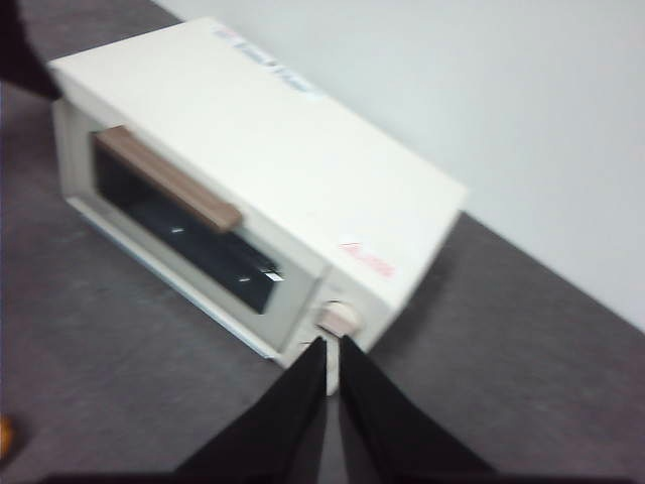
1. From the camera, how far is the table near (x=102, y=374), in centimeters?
43.5 cm
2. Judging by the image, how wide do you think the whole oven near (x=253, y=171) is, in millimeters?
357 mm
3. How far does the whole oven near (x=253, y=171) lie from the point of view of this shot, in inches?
15.2 in
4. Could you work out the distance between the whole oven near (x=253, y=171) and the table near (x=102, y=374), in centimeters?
24.5 cm
